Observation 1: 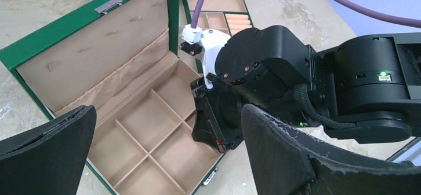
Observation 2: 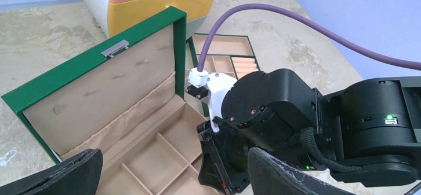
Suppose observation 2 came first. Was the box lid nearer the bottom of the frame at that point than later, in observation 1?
yes

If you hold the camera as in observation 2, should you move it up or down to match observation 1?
down

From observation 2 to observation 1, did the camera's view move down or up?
down

